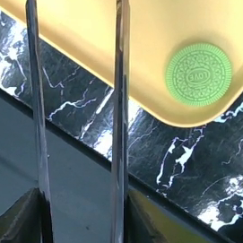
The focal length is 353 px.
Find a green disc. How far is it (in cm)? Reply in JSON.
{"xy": [199, 73], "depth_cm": 24.4}
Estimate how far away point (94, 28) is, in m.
0.254
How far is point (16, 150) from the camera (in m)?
0.308
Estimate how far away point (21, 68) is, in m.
0.281
